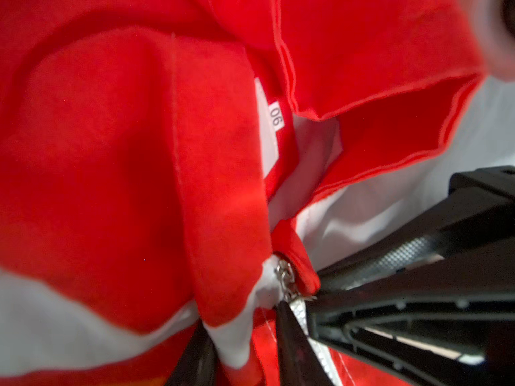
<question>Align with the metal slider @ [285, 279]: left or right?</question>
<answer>right</answer>
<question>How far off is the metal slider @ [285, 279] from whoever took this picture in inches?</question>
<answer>3.5 in</answer>
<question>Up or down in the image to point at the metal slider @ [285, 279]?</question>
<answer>up</answer>
